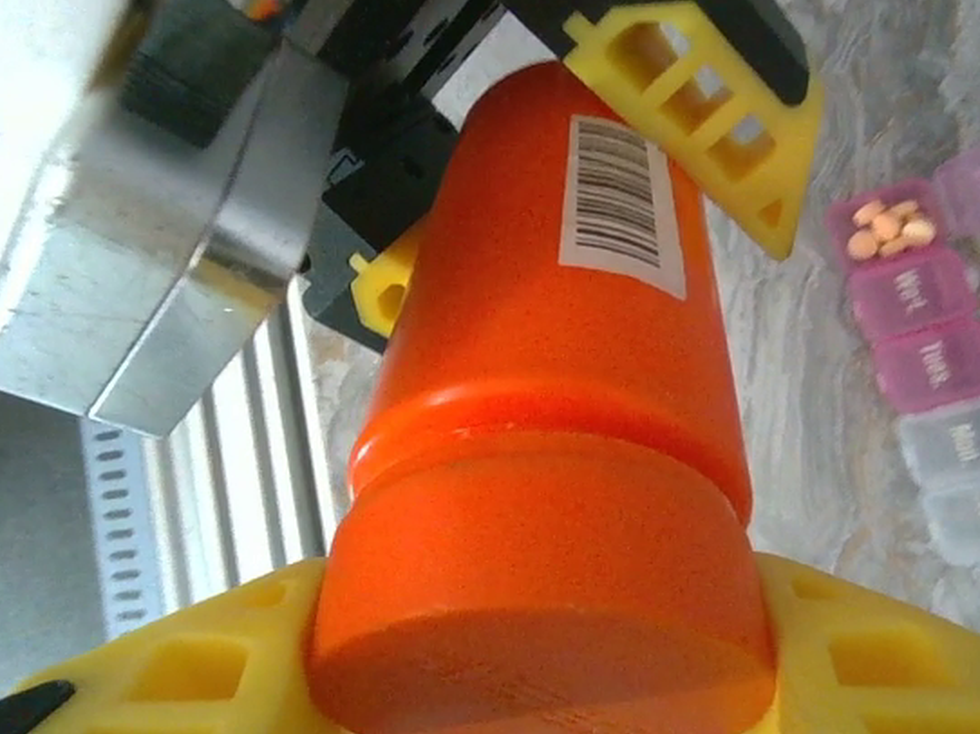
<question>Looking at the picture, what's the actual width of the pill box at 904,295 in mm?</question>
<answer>Around 28 mm</answer>
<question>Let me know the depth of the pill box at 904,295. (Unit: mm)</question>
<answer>Around 266 mm</answer>
